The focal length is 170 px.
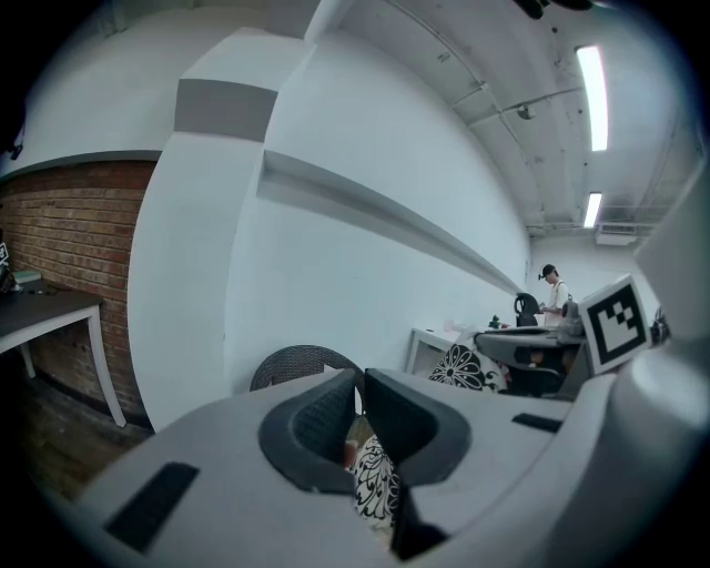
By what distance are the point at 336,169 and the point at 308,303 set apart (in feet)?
2.140

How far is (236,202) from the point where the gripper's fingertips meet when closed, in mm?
654

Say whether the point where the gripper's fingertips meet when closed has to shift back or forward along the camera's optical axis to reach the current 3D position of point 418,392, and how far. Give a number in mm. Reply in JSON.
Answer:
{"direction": "back", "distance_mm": 37}

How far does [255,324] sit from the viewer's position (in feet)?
2.287

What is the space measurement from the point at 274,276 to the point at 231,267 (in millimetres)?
234

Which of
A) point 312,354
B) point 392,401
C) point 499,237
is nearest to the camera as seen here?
point 392,401

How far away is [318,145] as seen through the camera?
0.614 meters

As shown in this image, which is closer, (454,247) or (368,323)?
(368,323)

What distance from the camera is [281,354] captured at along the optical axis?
0.655 m

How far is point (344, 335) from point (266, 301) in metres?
0.458

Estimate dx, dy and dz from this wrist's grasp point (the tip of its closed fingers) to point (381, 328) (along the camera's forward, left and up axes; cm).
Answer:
(94.5, -15.2, -23.9)

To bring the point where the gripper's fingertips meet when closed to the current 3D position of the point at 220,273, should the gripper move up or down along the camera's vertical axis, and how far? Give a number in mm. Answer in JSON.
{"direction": "up", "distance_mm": 89}

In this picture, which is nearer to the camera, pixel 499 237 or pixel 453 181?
pixel 453 181

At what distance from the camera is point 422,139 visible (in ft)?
3.070

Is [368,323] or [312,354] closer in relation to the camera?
[312,354]

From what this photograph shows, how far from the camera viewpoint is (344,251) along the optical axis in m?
0.893

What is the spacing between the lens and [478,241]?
4.524 ft

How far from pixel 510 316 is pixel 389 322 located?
12.226ft

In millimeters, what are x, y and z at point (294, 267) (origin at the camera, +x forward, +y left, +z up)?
(771, 296, 77)

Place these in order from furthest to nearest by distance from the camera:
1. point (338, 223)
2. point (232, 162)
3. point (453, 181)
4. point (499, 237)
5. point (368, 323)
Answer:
point (499, 237)
point (453, 181)
point (368, 323)
point (338, 223)
point (232, 162)

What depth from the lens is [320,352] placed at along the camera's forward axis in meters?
0.796

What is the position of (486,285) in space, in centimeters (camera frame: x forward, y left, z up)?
(191.2, -173.9, -2.4)

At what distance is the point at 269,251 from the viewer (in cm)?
70.8

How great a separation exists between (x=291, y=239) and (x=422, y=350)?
4.001ft

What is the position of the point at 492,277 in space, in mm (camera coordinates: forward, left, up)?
(2019, -1945, 86)

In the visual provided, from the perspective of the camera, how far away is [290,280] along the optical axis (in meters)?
0.766

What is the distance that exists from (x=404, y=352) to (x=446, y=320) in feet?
1.457
